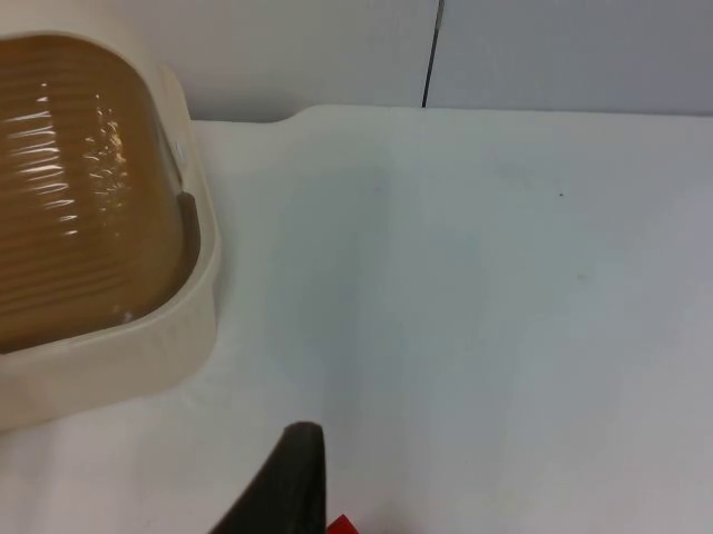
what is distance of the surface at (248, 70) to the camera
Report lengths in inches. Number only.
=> 26.6
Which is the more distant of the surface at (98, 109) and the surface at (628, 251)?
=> surface at (628, 251)
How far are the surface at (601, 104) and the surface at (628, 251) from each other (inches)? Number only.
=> 7.2
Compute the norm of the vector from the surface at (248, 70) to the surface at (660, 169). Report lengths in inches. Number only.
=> 16.5
